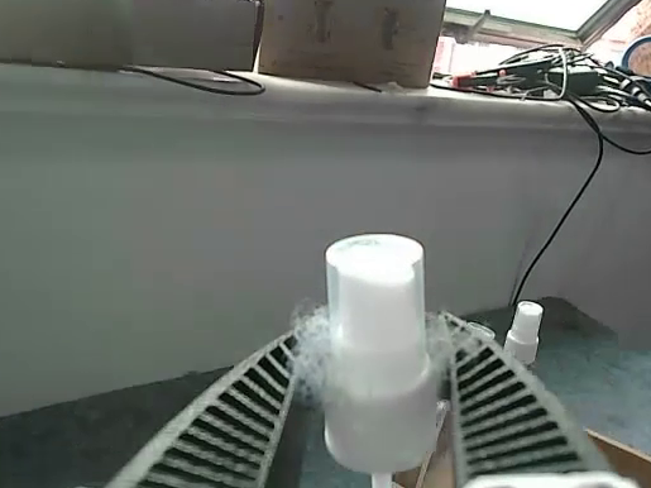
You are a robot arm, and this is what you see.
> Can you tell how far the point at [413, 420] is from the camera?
10.9 cm
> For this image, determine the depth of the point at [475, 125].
58.2 cm
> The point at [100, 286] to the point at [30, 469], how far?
13.7 cm
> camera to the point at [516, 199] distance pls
66.1 cm
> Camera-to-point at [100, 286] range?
45.9 cm
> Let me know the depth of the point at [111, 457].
42.9 cm
